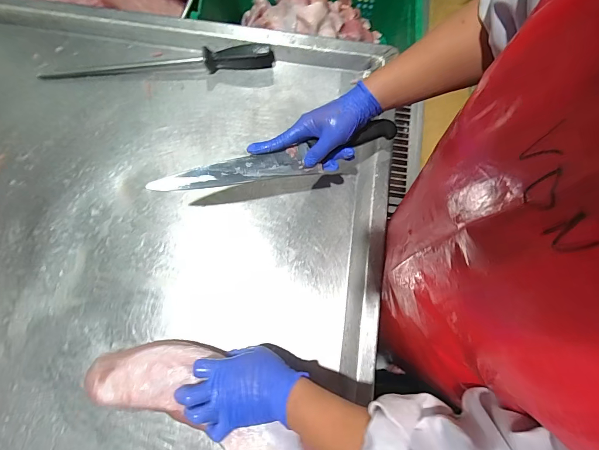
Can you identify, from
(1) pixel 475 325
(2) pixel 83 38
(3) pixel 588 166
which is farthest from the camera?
(2) pixel 83 38

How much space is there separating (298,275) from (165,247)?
0.223m

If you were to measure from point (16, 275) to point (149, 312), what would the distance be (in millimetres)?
222

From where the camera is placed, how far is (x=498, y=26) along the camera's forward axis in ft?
1.168

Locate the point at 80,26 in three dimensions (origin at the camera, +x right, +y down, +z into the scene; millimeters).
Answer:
(-402, -363, 615)

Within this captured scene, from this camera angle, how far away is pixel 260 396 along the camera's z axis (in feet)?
1.382

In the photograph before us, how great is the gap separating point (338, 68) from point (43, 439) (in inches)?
29.84

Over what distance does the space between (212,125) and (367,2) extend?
0.664 meters

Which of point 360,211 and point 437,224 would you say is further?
point 360,211

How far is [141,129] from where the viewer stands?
1.946ft

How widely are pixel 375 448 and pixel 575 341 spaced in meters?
0.204

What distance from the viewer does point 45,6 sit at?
24.02 inches

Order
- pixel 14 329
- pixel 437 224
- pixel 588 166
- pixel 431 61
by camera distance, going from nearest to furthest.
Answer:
1. pixel 588 166
2. pixel 437 224
3. pixel 431 61
4. pixel 14 329

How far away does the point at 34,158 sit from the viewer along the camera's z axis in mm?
573

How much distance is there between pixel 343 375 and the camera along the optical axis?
50.4cm

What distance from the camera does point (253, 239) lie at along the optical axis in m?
0.566

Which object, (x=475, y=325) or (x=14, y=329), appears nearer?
(x=475, y=325)

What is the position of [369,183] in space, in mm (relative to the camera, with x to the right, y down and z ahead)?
(118, -70, 559)

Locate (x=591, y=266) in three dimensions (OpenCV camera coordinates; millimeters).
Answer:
(142, 20, 162)

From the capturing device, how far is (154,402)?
0.441 m

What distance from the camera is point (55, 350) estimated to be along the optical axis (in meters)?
0.513

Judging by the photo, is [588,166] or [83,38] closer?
[588,166]

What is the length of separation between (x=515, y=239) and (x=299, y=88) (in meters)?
0.504
